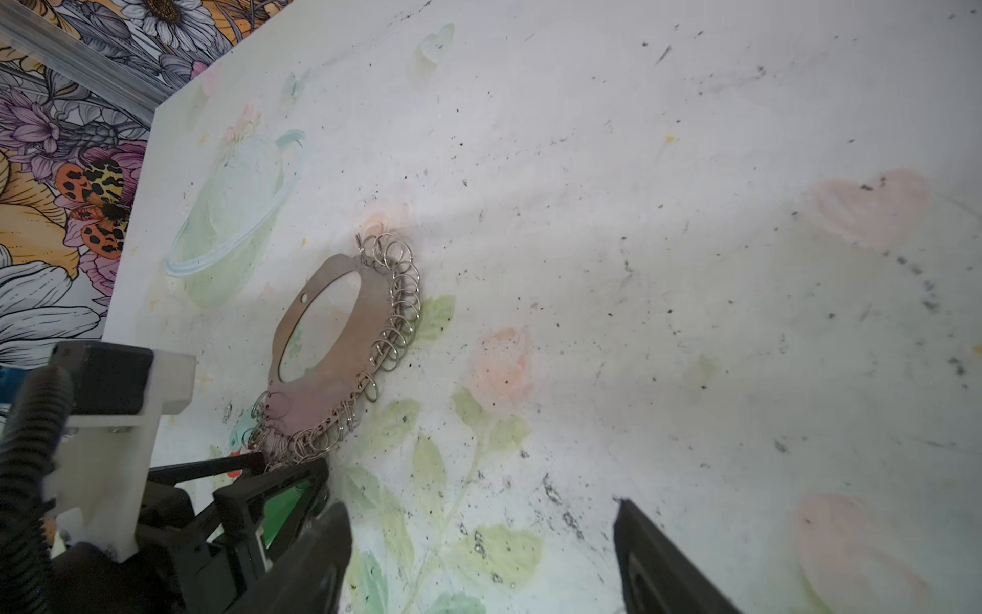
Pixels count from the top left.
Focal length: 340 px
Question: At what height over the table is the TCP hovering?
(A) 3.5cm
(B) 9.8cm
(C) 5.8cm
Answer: (B)

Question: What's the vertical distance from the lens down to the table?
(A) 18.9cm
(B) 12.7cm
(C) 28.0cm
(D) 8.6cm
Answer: (A)

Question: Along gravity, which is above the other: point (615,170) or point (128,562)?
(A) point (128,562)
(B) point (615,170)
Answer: (A)

